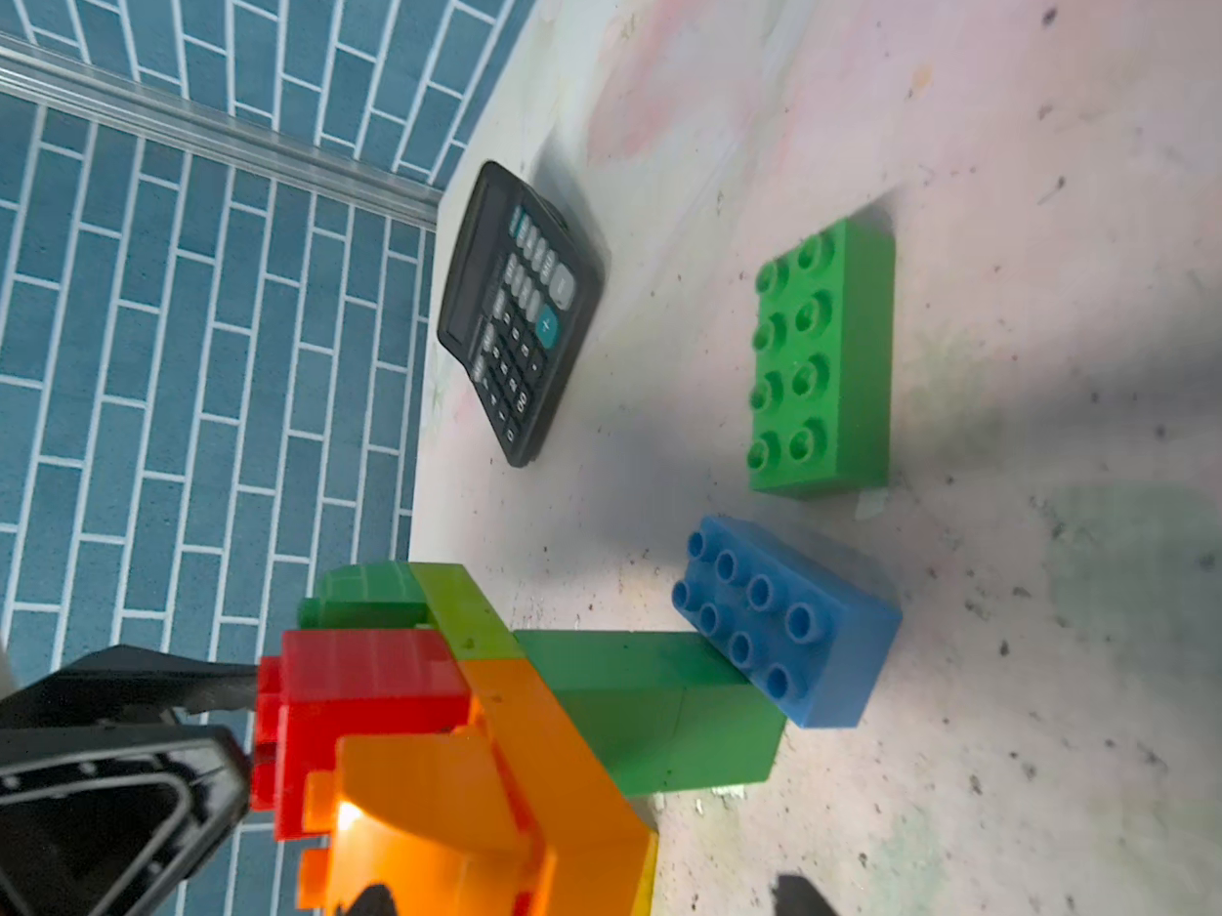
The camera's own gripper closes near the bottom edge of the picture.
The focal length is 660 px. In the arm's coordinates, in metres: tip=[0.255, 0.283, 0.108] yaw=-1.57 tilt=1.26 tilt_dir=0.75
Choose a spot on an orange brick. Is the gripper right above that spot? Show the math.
Orange brick: at (484, 838)
Spot straight below the gripper: (1003, 869)
Error right in the picture ≈ -0.014 m
Error up in the picture ≈ 0.008 m
Picture right, in the arm's axes = (cos(yaw), sin(yaw)) = (cos(-1.57), sin(-1.57)) = (0.001, -1.000)
Picture up, in the arm's axes = (-sin(yaw), cos(yaw)) = (1.000, 0.001)
Move = error right · picture right + error up · picture up = -0.014 · (0.001, -1.000) + 0.008 · (1.000, 0.001) = (0.008, 0.014) m
Goal = tip + move = (0.255, 0.283) + (0.008, 0.014) = (0.263, 0.297) m
Length of the move = √(0.008² + 0.014²) = 0.016 m
Lined up (within 0.02 m)? 0.016 < 0.02, so yes
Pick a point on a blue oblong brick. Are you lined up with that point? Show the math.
Blue oblong brick: at (789, 623)
Spot straight below the gripper: (1003, 869)
Error right in the picture ≈ -0.028 m
Error up in the picture ≈ 0.049 m
Picture right, in the arm's axes = (cos(yaw), sin(yaw)) = (cos(-1.57), sin(-1.57)) = (0.001, -1.000)
Picture up, in the arm's axes = (-sin(yaw), cos(yaw)) = (1.000, 0.001)
Move = error right · picture right + error up · picture up = -0.028 · (0.001, -1.000) + 0.049 · (1.000, 0.001) = (0.049, 0.028) m
Goal = tip + move = (0.255, 0.283) + (0.049, 0.028) = (0.304, 0.311) m
Length of the move = √(0.049² + 0.028²) = 0.056 m
Lined up (within 0.02 m)? 0.056 ≥ 0.02, so no
